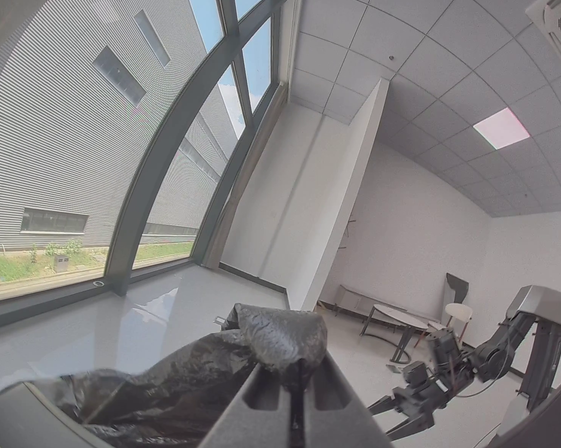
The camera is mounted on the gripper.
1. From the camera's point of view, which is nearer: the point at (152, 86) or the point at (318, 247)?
The point at (152, 86) sits closer.
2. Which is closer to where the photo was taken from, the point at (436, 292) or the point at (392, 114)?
The point at (392, 114) is nearer.
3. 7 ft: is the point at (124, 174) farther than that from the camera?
No
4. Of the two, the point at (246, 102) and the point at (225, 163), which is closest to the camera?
The point at (246, 102) is nearer.
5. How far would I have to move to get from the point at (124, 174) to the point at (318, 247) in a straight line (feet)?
Roughly 5.7 ft in a straight line.
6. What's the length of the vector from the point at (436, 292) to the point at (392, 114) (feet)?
Looks like 10.4 ft.
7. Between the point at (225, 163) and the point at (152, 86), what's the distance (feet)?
My estimate is 5.4 ft.
